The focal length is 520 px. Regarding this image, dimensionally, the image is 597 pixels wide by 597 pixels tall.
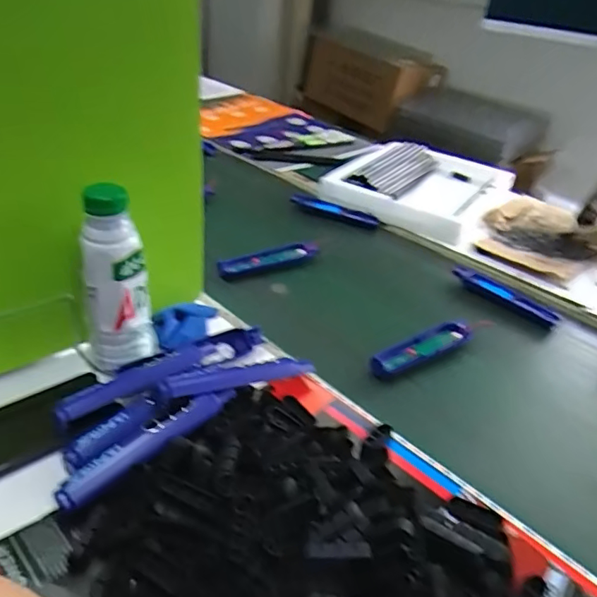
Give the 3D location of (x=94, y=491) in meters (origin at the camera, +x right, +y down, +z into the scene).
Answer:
(-0.164, 0.155, 0.420)

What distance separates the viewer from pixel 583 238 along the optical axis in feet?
3.245

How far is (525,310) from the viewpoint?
2.560ft

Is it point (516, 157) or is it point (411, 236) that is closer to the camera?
point (411, 236)

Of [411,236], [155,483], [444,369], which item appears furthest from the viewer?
[411,236]

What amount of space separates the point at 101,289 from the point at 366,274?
0.435 meters

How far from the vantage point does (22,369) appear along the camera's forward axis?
0.558m

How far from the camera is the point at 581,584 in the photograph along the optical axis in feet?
1.341

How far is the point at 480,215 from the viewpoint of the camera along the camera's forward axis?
102.9 centimetres

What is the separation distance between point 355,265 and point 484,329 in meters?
0.232

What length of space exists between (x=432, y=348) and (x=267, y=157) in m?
0.756

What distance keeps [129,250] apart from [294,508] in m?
0.284

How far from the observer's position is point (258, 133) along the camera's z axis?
145.0 centimetres

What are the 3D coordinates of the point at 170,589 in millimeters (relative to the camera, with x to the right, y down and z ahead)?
(-85, 194, 348)

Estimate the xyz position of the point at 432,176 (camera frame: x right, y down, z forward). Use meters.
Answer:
(0.301, -0.276, 1.176)

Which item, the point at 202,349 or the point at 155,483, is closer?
the point at 155,483

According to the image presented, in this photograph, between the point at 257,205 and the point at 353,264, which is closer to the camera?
the point at 353,264

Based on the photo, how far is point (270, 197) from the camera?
1.035m

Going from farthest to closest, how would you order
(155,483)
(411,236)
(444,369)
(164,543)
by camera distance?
(411,236) > (444,369) > (155,483) > (164,543)

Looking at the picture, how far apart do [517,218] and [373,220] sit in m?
0.314

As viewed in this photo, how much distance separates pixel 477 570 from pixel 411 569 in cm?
5.3

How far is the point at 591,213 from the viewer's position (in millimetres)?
952

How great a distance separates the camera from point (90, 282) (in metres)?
0.504
